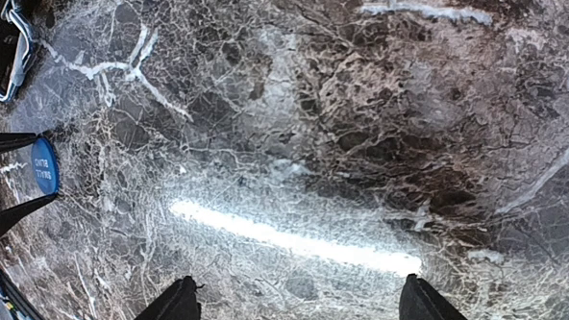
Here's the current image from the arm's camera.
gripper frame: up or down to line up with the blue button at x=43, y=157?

down

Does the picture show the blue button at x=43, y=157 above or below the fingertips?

above

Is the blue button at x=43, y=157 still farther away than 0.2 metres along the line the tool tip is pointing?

nope

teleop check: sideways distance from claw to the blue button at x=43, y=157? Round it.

left by 0.20 metres

